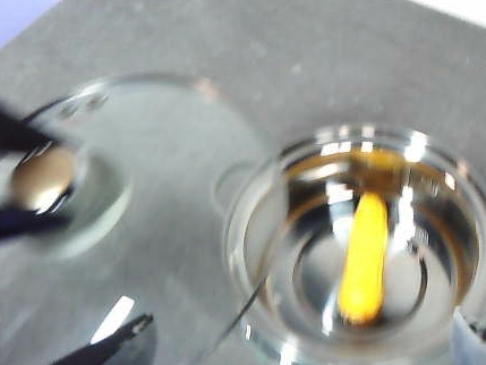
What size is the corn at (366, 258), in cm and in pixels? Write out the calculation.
Real size ≈ 12.8 cm
Endpoints: (355, 325), (378, 195)
Size in pixels = √((378 - 355)² + (325 - 195)²) = 132 px
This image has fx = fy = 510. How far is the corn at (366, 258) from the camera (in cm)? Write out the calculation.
Distance from the camera = focal length · real size / size in pixels = 510 · 12.8 / 132 = 49.5 cm
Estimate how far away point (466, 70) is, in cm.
68.4
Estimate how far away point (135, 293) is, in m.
0.58
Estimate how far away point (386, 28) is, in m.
0.74
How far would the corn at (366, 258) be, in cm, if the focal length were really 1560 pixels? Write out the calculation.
Distance from the camera = focal length · real size / size in pixels = 1560 · 12.8 / 132 = 151.3 cm
